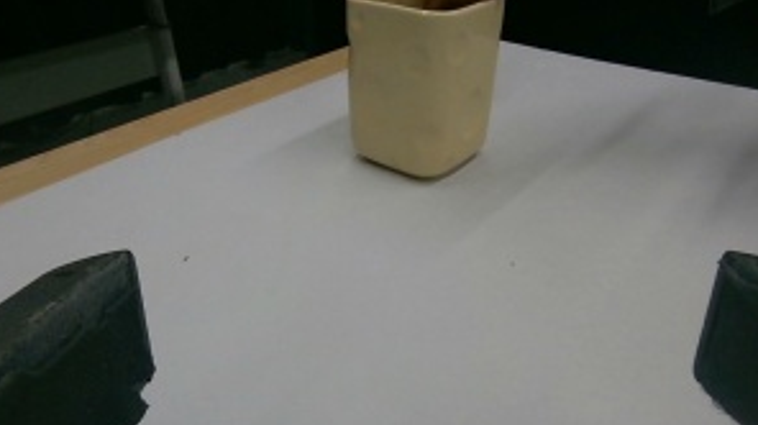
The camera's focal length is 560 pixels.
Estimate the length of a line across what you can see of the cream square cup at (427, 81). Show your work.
Physical size ≈ 9.7 cm
Endpoints: (349, 81), (492, 81)
Apparent size = 492 − 349 = 143 px
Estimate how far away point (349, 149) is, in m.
0.430
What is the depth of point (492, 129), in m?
0.459
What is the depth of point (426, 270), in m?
0.312
